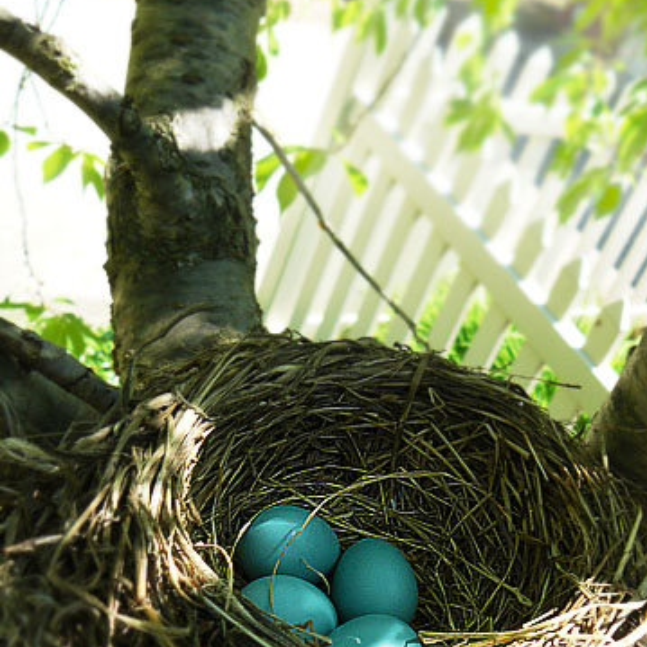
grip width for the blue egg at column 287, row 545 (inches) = 0.7
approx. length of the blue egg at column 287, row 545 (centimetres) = 2.6
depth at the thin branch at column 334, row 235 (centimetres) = 35.4
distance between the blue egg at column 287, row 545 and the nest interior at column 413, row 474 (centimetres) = 3.8
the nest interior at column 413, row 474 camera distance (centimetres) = 34.9
